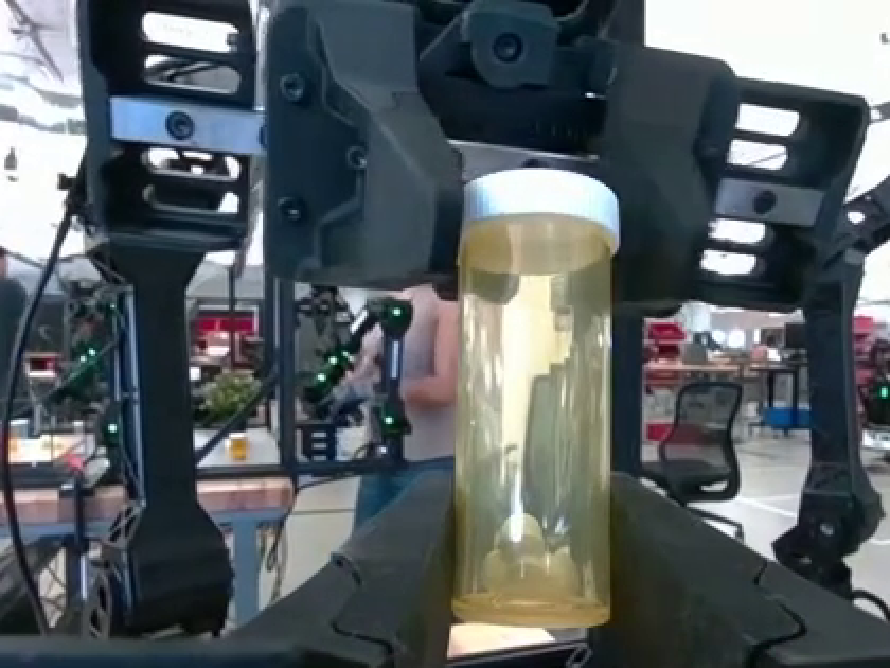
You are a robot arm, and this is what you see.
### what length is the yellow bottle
Maybe 67 millimeters.

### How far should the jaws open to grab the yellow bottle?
roughly 23 millimeters

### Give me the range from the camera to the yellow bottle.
101 millimeters from the camera.

